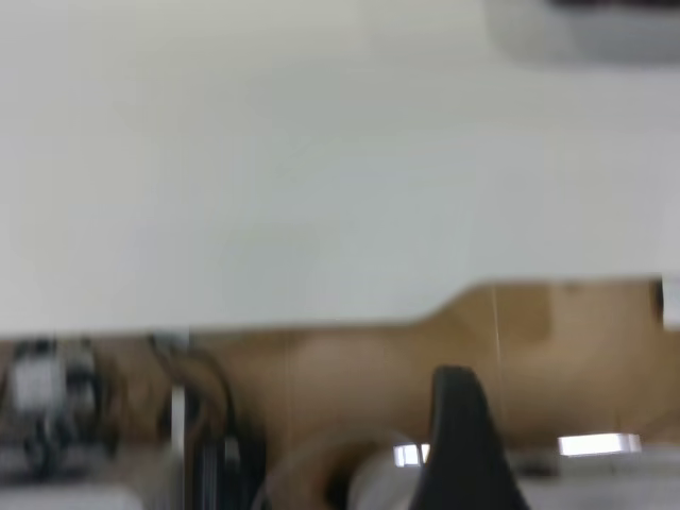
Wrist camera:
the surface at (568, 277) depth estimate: 44.8 centimeters
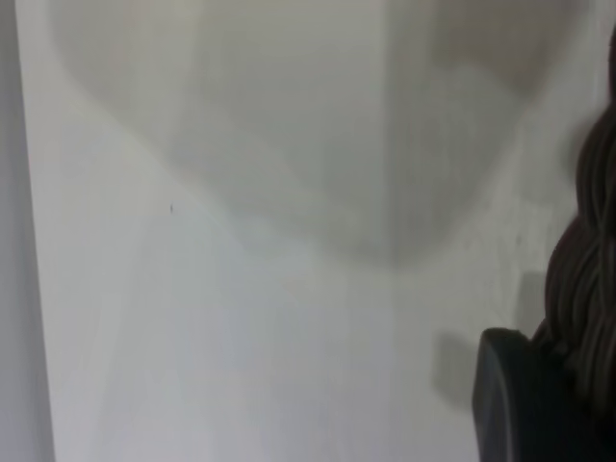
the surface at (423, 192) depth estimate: 20.4 centimeters
